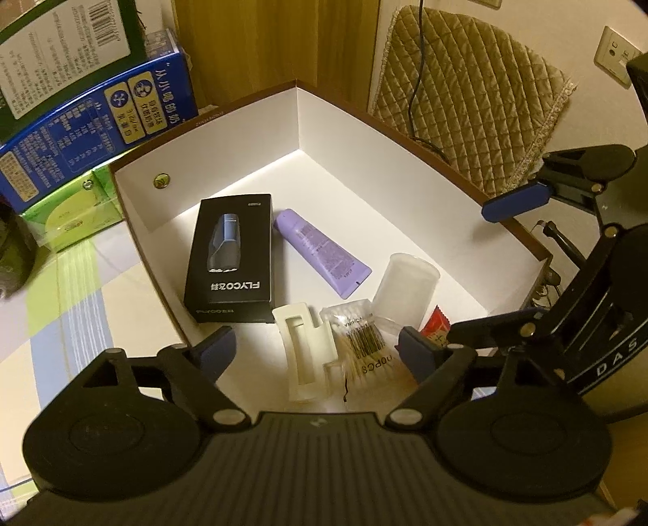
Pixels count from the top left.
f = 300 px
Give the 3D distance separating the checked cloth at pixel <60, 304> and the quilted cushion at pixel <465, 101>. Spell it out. Thirty-one inches
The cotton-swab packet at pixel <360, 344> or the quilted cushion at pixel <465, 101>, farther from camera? The quilted cushion
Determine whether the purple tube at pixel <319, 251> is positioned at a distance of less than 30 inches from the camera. Yes
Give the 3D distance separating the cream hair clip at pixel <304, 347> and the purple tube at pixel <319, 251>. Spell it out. Four inches
